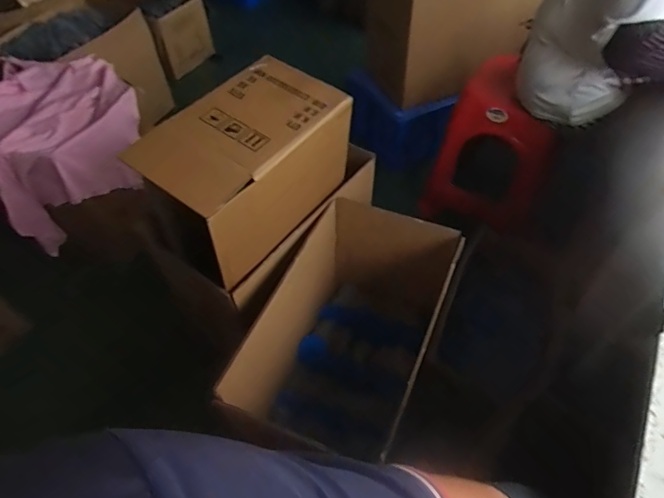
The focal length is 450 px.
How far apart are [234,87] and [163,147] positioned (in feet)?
0.709

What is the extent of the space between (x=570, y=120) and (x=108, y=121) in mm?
1296

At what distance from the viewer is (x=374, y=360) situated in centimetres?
129.9

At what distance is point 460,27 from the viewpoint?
1578 mm

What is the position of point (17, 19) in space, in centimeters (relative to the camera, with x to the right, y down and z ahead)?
(-120.3, -87.9, 172.0)

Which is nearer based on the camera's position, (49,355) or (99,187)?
(49,355)

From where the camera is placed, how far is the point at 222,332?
1058 millimetres

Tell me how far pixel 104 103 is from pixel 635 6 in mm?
1362

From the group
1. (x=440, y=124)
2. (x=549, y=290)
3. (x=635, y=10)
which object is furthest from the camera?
(x=440, y=124)

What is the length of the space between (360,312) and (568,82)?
0.810 meters

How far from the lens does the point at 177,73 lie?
2586 mm

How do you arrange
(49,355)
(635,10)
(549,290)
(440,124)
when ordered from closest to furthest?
(635,10) → (49,355) → (549,290) → (440,124)

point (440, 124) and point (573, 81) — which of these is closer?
point (573, 81)

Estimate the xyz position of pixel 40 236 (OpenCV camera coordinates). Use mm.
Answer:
(-900, -38, 1388)

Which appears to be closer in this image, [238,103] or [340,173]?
[238,103]

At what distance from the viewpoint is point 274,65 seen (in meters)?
0.982

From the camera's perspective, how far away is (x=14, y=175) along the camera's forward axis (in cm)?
124.6

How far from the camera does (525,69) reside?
1.201 meters

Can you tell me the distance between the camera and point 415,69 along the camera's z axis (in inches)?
65.54

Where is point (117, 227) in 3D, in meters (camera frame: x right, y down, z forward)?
(-0.717, -0.071, 1.499)

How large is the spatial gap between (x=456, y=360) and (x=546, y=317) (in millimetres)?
292

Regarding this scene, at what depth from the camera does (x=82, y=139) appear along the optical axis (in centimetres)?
122.1

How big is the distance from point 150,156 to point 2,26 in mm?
1481
